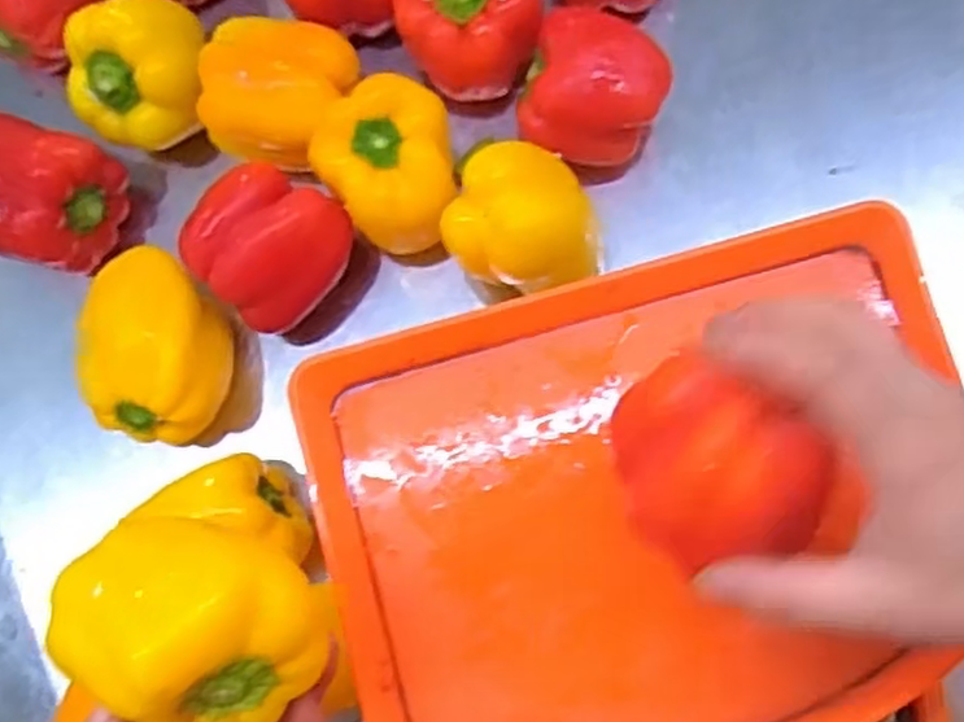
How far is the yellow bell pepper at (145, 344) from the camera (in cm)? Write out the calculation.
Edge pixels: (154, 245), (154, 442)
Physical span ≈ 11.0 cm
Span in pixels = 442 - 245 = 197 px
Focal length ≈ 860 px
Distance from the camera = focal length · physical span / span in pixels = 860 · 11.0 / 197 = 48.0 cm
